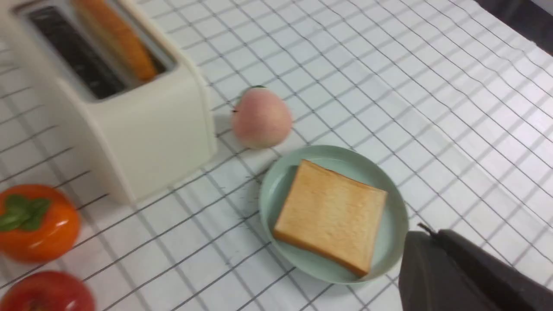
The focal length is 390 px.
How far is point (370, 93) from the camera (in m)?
0.62
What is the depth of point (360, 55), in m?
0.66
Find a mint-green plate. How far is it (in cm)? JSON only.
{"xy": [338, 159], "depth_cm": 52.4}
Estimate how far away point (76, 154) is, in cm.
48.1
